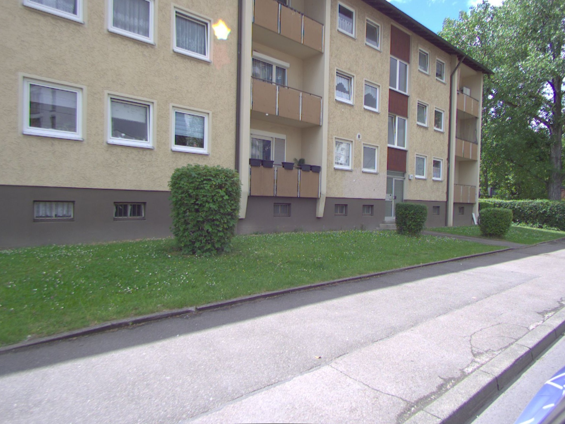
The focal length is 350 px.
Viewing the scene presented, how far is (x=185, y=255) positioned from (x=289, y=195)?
6.64 meters

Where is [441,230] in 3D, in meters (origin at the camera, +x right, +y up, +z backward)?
(7.74, -0.85, -17.16)

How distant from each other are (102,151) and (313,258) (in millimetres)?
5972

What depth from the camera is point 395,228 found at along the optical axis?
53.2 ft

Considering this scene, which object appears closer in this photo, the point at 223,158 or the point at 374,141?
the point at 223,158

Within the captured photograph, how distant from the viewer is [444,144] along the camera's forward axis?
20.5 m

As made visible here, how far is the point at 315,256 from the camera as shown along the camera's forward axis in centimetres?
797

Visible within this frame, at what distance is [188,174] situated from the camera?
718 centimetres

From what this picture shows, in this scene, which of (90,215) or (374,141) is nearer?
(90,215)

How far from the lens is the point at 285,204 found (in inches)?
513

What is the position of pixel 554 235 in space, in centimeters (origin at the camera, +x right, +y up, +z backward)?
(1323, -112, -1732)

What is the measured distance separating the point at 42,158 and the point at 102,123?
62.9 inches

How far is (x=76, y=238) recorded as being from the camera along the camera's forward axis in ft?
28.2

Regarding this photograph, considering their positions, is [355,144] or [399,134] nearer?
[355,144]

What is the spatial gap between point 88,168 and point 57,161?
2.21 feet

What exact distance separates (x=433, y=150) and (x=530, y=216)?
11.2 meters

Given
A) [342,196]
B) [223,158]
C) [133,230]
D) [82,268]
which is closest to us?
[82,268]

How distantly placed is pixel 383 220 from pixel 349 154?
12.1 feet

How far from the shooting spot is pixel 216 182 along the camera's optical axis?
755 centimetres

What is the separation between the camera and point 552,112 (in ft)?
107

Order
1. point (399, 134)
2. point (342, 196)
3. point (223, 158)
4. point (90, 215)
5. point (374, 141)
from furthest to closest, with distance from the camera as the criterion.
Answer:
point (399, 134) > point (374, 141) > point (342, 196) > point (223, 158) > point (90, 215)

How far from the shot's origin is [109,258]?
639 cm

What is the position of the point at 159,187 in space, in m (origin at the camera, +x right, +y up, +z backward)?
(-3.48, 0.65, -9.85)
